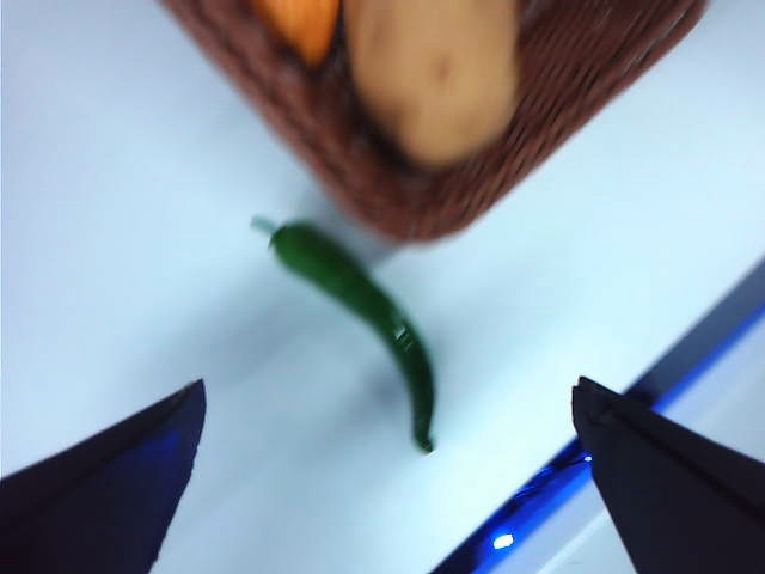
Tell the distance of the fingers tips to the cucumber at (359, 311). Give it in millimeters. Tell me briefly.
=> Around 185 mm, I'd say.
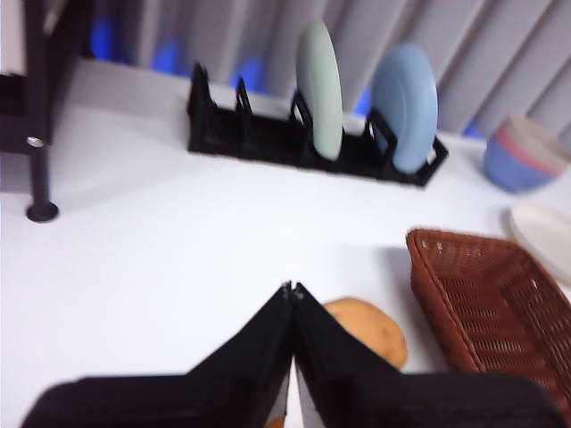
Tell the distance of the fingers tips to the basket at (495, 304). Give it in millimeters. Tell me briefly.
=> Around 432 mm, I'd say.
